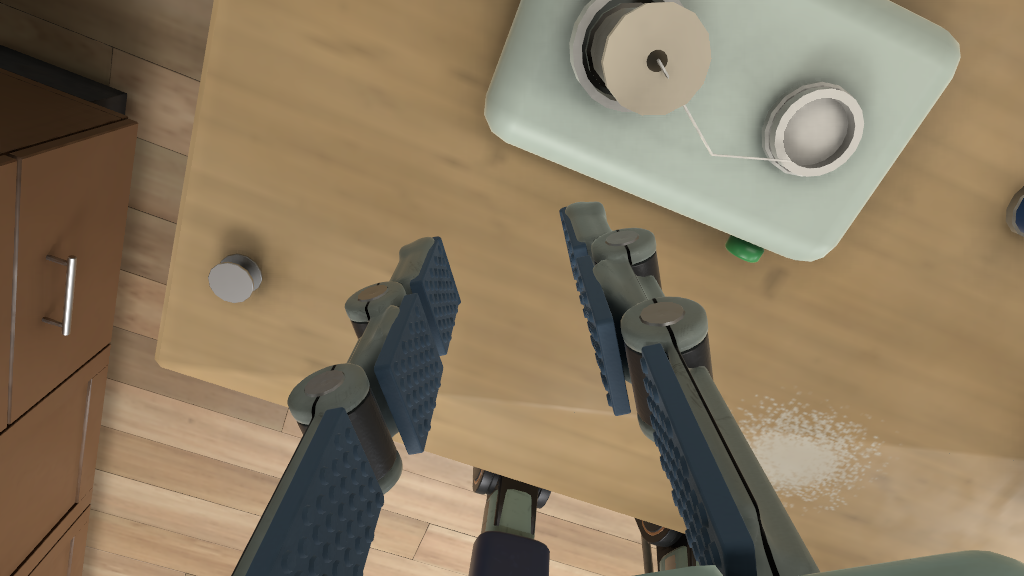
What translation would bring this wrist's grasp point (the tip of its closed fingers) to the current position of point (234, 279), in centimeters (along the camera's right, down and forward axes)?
(-13.4, -0.3, 11.7)

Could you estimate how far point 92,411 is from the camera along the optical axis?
116.3 centimetres

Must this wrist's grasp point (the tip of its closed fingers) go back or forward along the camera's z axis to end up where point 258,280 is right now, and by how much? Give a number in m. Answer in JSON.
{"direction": "forward", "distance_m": 0.128}

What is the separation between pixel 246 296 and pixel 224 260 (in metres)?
0.022

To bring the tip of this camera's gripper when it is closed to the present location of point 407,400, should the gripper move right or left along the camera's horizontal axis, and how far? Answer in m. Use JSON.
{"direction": "left", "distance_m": 0.021}

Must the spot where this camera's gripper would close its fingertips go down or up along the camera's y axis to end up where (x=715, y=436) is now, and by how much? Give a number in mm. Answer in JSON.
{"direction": "down", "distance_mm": 21}

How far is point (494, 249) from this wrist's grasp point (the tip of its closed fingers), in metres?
0.123

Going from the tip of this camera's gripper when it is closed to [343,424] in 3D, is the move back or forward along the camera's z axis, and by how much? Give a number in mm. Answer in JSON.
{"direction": "back", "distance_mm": 61}

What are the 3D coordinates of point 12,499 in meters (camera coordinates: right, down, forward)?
(-0.851, 0.360, 1.005)

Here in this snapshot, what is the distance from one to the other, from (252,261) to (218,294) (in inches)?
0.89

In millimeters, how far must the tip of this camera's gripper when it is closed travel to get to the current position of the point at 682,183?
99

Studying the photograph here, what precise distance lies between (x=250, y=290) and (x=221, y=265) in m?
0.018

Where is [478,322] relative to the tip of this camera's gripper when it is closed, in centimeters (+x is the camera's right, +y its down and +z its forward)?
(-1.6, 1.9, 13.9)

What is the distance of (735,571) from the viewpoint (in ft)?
0.221

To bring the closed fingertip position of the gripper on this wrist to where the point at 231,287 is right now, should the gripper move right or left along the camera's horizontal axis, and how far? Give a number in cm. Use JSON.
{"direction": "left", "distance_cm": 13.6}

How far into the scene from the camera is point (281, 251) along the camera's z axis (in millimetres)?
293

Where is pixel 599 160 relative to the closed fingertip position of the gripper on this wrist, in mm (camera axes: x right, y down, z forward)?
(35, -48, 57)

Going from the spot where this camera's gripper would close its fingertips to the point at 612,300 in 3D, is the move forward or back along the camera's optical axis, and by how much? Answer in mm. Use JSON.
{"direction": "back", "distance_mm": 44}

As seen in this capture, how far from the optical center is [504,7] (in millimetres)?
245

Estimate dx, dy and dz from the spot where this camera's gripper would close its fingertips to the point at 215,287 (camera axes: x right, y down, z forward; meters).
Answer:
(-0.144, 0.001, 0.119)
